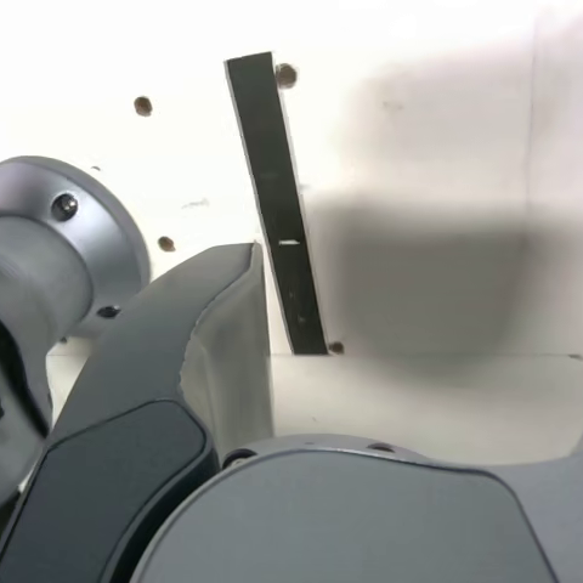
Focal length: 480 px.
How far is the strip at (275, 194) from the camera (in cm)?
23.4
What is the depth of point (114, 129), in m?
0.214
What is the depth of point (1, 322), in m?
0.186
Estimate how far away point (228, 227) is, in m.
0.227
